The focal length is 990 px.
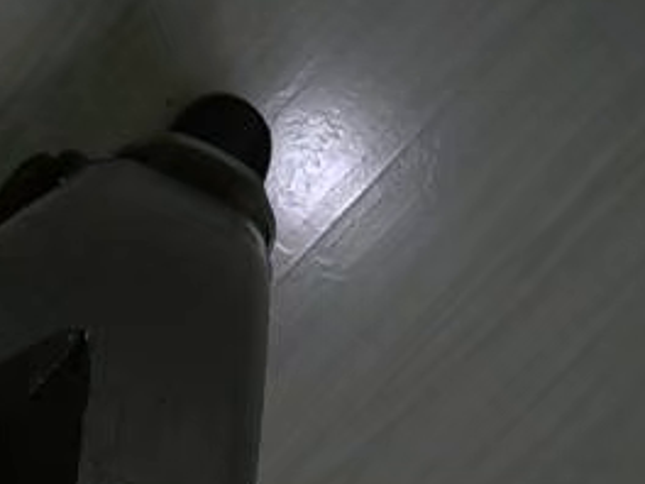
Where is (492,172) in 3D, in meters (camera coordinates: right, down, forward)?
(0.103, -0.042, 0.603)

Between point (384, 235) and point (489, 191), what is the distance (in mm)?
69

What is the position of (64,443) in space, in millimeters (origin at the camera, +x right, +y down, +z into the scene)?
(-27, 21, 104)

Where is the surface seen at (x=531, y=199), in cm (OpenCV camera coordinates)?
(12.7, -2.6, 60.7)

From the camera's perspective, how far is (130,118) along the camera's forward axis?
0.586 meters

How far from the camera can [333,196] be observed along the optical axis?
0.601 m

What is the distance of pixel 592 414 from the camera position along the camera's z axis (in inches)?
25.04

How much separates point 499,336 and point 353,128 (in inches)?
6.28

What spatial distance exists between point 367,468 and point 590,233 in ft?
0.664

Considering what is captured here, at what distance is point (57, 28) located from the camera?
1.884 ft

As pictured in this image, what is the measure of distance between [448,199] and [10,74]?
0.271 metres

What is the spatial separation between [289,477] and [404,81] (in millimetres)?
258

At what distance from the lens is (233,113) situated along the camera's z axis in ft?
1.885

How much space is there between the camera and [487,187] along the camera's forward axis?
0.604m

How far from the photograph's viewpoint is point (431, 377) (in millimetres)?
624

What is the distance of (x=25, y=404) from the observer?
0.305ft

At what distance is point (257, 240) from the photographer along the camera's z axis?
0.368 meters
